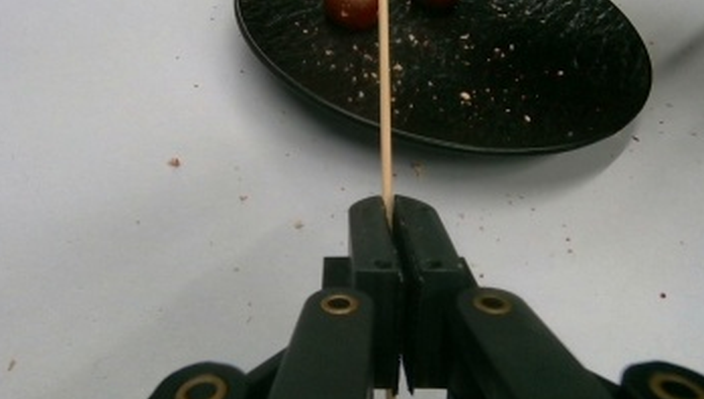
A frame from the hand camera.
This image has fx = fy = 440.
<question>For this photo, is the black plate at <561, 77> or pixel <168, 270> closer to the camera?</question>
<answer>pixel <168, 270></answer>
<question>Distance from the black plate at <561, 77> to pixel <199, 177> in inches?</question>
<answer>roughly 6.9 inches</answer>
<question>How long would a straight line from pixel <581, 306> to pixel <662, 316> be in inches?</question>
<answer>roughly 1.2 inches</answer>
<question>Guess how far pixel <199, 177> is from the lens. [inches]</question>
<answer>roughly 6.6 inches</answer>
<question>Please report the distance between the lens and pixel <581, 306>. [inches]</question>
<answer>roughly 6.0 inches</answer>
<question>Which is the far one, pixel <666, 47> or pixel <255, 35>?</question>
<answer>pixel <666, 47></answer>
